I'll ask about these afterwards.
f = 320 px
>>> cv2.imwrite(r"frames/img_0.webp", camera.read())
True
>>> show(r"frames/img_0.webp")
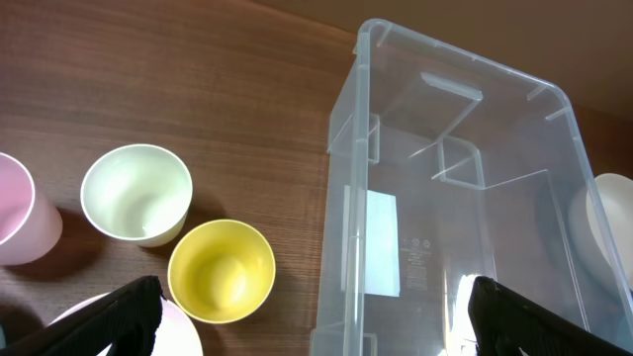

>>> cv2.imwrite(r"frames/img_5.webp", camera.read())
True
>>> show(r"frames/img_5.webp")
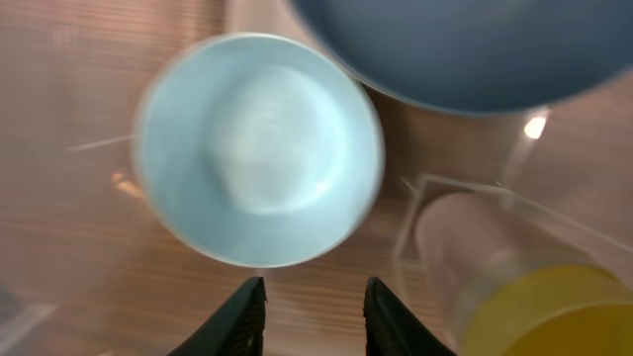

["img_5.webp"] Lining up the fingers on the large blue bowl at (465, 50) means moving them 8.1 cm to the right and 5.8 cm up.
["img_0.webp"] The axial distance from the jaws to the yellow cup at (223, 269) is 16.7 cm.
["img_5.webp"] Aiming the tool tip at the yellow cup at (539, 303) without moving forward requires 8.1 cm to the right and 1.9 cm down.
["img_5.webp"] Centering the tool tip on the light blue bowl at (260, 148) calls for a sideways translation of 3.6 cm to the left.
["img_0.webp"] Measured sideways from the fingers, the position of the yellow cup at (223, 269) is 9.1 cm to the left.
